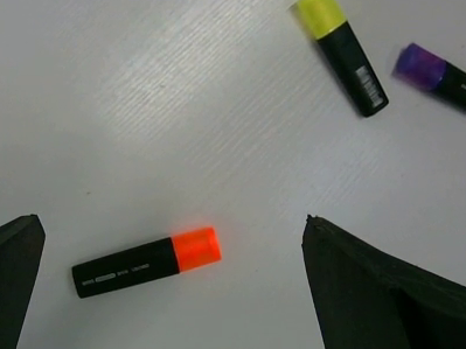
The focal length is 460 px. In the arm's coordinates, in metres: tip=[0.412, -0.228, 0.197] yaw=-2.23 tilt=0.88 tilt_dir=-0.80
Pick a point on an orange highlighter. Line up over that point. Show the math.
Orange highlighter: at (150, 260)
Where the gripper would land: (136, 195)
Gap right in the image ≈ 0.008 m
Gap up in the image ≈ -0.046 m
Image right, in the arm's axes = (cos(yaw), sin(yaw)) = (cos(-2.23), sin(-2.23)) = (-0.612, -0.790)
Image up, in the arm's axes = (-sin(yaw), cos(yaw)) = (0.790, -0.612)
Move = gap right × image right + gap up × image up = 0.008 × (-0.612, -0.790) + (-0.046) × (0.790, -0.612) = (-0.041, 0.022) m
Goal = tip + move = (0.412, -0.228) + (-0.041, 0.022) = (0.371, -0.206) m
Length of the move = √((-0.041)² + 0.022²) = 0.047 m
Lined up already (within 0.02 m)? 0.047 ≥ 0.02, so no
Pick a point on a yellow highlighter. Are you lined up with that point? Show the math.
Yellow highlighter: at (342, 47)
Where the gripper would land: (136, 195)
Gap right in the image ≈ 0.153 m
Gap up in the image ≈ 0.107 m
Image right, in the arm's axes = (cos(yaw), sin(yaw)) = (cos(-2.23), sin(-2.23)) = (-0.612, -0.790)
Image up, in the arm's axes = (-sin(yaw), cos(yaw)) = (0.790, -0.612)
Move = gap right × image right + gap up × image up = 0.153 × (-0.612, -0.790) + 0.107 × (0.790, -0.612) = (-0.009, -0.186) m
Goal = tip + move = (0.412, -0.228) + (-0.009, -0.186) = (0.403, -0.414) m
Length of the move = √((-0.009)² + (-0.186)²) = 0.186 m
Lined up (within 0.02 m)? 0.186 ≥ 0.02, so no
